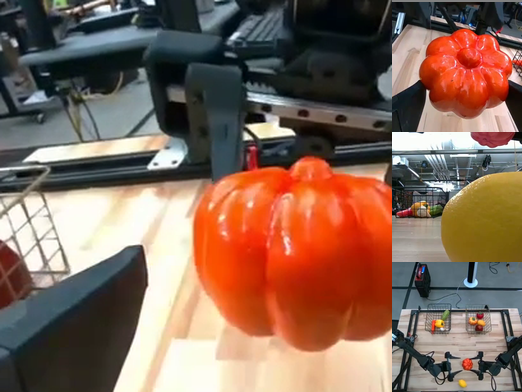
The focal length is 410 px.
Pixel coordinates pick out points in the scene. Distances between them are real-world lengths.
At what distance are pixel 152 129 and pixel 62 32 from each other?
7.203 ft

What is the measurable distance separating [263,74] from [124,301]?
15.3 cm

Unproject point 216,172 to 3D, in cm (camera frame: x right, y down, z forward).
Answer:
(1.0, -1.0, 18.7)

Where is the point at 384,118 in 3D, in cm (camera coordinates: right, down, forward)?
(9.7, -4.0, 20.1)

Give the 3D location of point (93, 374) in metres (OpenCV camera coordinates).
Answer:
(-0.020, 0.035, 0.084)

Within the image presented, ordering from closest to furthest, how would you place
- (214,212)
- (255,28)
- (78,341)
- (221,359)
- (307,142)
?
(78,341), (214,212), (307,142), (221,359), (255,28)

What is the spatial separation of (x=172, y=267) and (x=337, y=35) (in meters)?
0.311

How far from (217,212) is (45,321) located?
2.85 inches

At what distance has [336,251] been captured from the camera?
116 millimetres

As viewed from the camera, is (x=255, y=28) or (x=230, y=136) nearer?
(x=230, y=136)

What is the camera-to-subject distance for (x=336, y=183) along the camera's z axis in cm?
13.0

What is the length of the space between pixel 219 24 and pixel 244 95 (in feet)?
2.572

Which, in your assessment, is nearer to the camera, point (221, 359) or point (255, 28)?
point (221, 359)

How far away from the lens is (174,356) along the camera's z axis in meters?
0.349

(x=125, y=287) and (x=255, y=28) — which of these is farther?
(x=255, y=28)

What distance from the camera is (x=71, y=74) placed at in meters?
1.001

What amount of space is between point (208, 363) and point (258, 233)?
24.2cm

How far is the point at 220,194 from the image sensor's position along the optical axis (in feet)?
0.471

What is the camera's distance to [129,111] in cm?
376.1

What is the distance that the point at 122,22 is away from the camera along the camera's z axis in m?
1.093

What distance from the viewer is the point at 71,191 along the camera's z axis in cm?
67.7

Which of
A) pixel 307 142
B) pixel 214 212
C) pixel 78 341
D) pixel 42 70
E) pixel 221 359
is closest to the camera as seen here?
pixel 78 341

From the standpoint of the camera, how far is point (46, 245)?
0.550 m
